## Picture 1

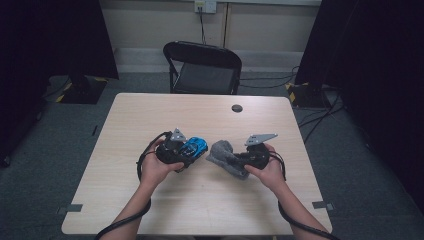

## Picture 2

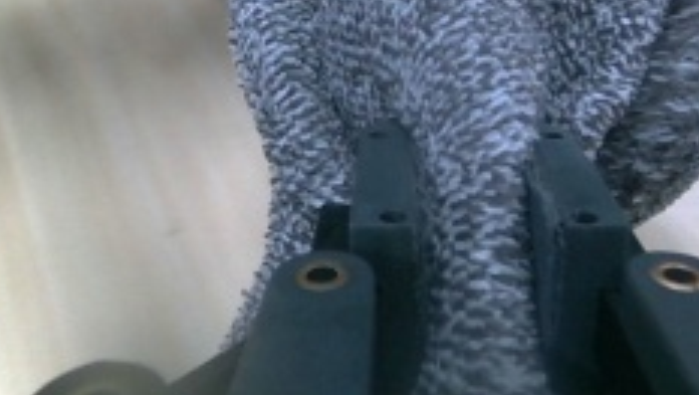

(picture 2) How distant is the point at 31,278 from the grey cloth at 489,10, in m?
0.176 meters

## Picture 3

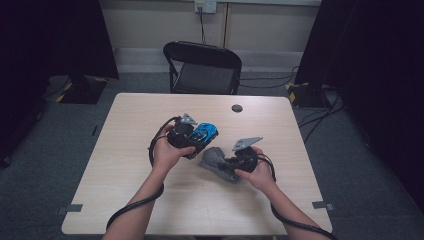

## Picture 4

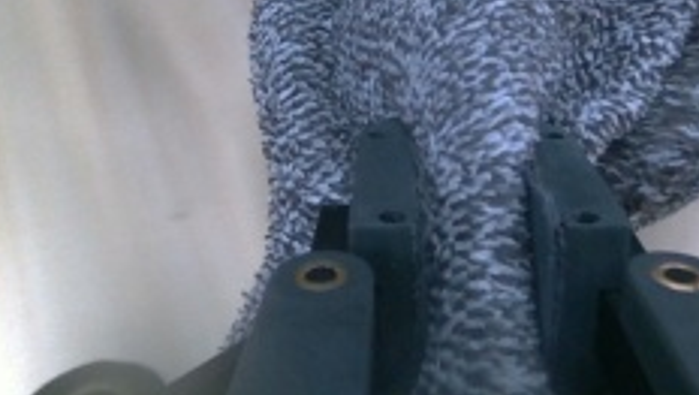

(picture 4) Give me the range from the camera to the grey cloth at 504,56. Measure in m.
0.090 meters

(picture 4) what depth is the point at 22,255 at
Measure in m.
0.181 meters

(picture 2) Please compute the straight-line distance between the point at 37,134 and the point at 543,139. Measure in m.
0.211 meters

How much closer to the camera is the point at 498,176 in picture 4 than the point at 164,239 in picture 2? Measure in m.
0.122 meters

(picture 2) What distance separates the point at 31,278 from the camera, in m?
0.214 meters

